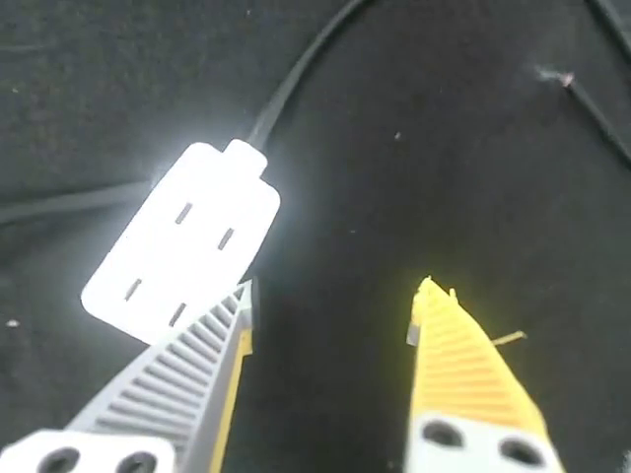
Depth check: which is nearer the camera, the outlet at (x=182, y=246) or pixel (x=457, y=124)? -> The closer one is the outlet at (x=182, y=246).
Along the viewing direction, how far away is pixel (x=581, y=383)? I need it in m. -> That's 0.160 metres.
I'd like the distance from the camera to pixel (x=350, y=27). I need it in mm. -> 144 millimetres or so.
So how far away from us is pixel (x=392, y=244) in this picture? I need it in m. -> Looks like 0.145 metres.
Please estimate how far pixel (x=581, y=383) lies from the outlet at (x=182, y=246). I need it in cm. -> Close to 14.5 centimetres.
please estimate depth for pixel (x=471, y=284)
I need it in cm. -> It's 15.1 centimetres away.
